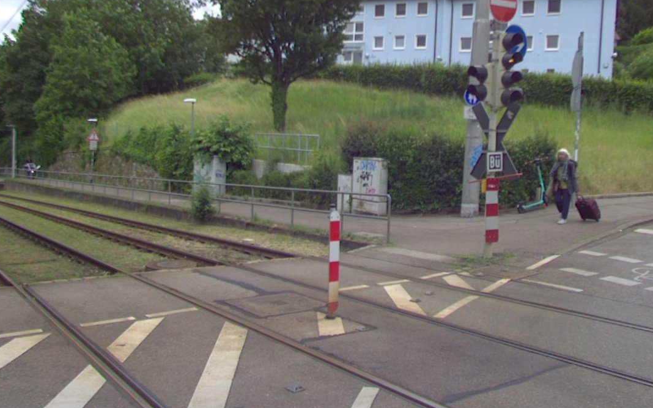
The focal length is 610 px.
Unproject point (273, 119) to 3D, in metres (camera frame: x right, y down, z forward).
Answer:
(-3.14, -4.91, 36.16)

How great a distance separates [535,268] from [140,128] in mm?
32813

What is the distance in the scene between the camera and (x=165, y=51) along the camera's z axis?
200 feet

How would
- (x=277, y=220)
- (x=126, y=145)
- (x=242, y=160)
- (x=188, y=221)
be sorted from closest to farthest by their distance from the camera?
(x=277, y=220), (x=188, y=221), (x=242, y=160), (x=126, y=145)

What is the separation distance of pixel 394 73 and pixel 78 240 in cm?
3097

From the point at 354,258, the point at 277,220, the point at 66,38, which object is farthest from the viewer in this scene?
the point at 66,38

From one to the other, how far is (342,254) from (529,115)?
23.9 metres

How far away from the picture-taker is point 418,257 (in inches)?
397

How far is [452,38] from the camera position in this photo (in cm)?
4967

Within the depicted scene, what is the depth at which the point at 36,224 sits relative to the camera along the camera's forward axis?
19.8 meters

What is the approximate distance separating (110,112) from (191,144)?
2778cm

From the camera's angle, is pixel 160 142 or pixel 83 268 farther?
pixel 160 142

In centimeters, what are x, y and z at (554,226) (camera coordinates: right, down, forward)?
(475, 46, 1264)

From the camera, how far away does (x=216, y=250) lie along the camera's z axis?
1280 centimetres

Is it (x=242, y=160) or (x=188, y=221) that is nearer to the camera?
(x=188, y=221)

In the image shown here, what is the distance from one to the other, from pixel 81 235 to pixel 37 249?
97.3 inches

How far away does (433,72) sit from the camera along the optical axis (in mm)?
38869

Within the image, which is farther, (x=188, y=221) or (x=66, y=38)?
(x=66, y=38)

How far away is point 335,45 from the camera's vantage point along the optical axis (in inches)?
1191

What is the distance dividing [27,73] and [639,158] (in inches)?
2016

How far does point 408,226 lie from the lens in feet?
45.3

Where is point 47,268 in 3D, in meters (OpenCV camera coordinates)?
(-4.69, 1.05, 10.49)

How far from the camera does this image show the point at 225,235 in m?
15.7
